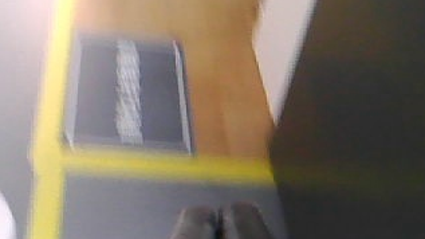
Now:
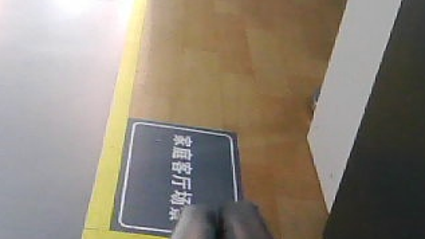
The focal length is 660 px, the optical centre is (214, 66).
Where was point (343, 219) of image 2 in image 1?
[288, 126]
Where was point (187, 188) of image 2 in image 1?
[134, 101]
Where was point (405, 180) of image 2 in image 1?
[344, 96]
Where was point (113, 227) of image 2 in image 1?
[61, 146]
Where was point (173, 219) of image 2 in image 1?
[121, 131]
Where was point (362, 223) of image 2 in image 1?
[304, 132]
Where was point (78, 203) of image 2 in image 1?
[24, 119]
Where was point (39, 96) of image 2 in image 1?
out of view
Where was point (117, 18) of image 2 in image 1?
out of view
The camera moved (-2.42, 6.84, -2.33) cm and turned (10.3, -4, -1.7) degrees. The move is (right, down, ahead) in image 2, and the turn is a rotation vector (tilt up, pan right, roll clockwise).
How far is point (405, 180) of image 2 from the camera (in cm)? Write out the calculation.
Match in image 1: (344, 96)
Lens distortion: small
Corrected for the turn = (344, 96) rotated by (-10.3, 4, 1.7) degrees = (394, 224)
Shift in y = 224 − 180 = 44 px
Pixels from centre = 224 − 66 = 158 px
Depth = (focal length × move down − pixels from centre × move ahead) ÷ shift = (660 × 6.84 − 158 × (-2.33)) ÷ 44 = (4514.4 − (-368.14)) ÷ 44 = 4882.54 ÷ 44 = 111.0 cm
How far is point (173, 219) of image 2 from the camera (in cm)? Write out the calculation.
Match in image 1: (121, 131)
Lens distortion: small
Corrected for the turn = (121, 131) rotated by (-10.3, 4, 1.7) degrees = (162, 251)
Shift in y = 251 − 219 = 32 px
Pixels from centre = 251 − 66 = 185 px
Depth = (focal length × move down − pixels from centre × move ahead) ÷ shift = (660 × 6.84 − 185 × (-2.33)) ÷ 32 = (4514.4 − (-431.05)) ÷ 32 = 4945.45 ÷ 32 = 154.5 cm
